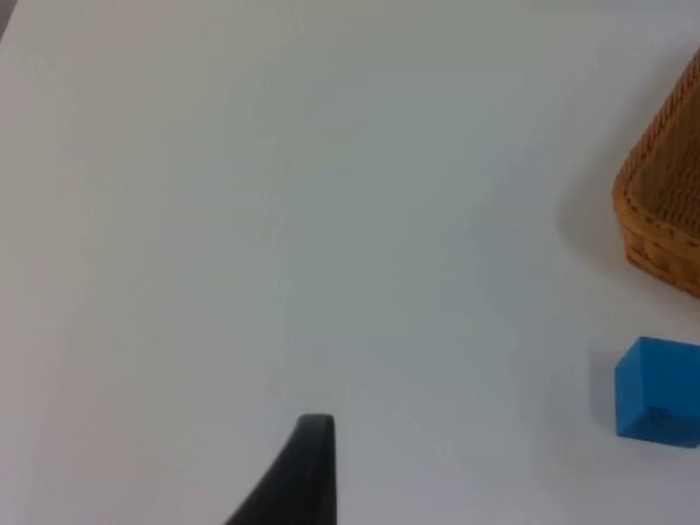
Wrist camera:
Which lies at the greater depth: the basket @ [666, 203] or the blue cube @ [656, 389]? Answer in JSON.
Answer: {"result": "basket"}
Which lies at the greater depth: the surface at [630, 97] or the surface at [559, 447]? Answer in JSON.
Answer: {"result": "surface at [630, 97]"}
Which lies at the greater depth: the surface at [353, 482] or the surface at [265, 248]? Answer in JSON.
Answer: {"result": "surface at [265, 248]"}
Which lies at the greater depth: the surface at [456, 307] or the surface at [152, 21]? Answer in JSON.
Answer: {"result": "surface at [152, 21]"}
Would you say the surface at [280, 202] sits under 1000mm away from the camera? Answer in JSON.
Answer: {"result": true}
